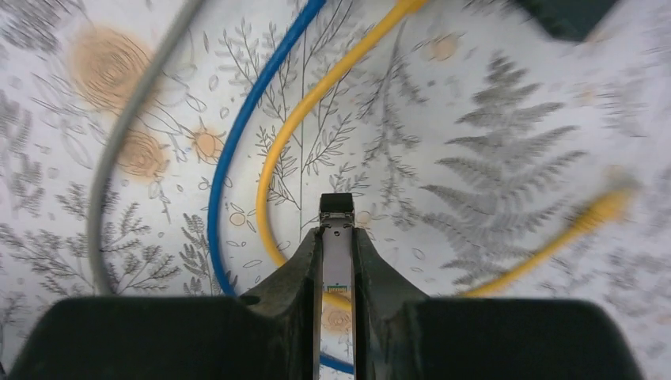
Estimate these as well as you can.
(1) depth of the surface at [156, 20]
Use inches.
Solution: The surface at [156, 20] appears at a camera distance of 6.2 inches.
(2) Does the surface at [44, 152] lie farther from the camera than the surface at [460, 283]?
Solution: no
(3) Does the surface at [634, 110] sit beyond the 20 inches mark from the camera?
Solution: no
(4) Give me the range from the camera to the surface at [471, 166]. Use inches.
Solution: The surface at [471, 166] is at a depth of 8.1 inches.
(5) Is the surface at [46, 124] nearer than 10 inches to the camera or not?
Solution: yes
